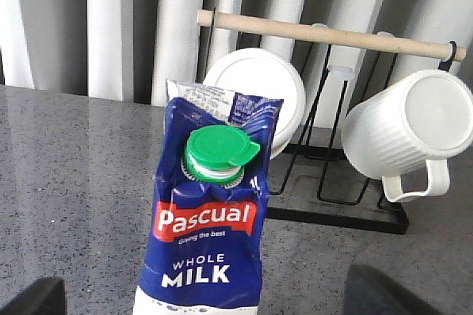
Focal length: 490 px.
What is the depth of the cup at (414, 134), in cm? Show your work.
Actual size ≈ 9.9 cm
Edges: (387, 88), (447, 189)
Size in pixels = √((447 - 387)² + (189 - 88)²) = 117 px
Distance from the camera = focal length · actual size / size in pixels = 490 · 9.9 / 117 = 41.5 cm
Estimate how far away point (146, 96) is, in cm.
66.5
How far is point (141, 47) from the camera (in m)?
0.62
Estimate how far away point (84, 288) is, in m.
0.40
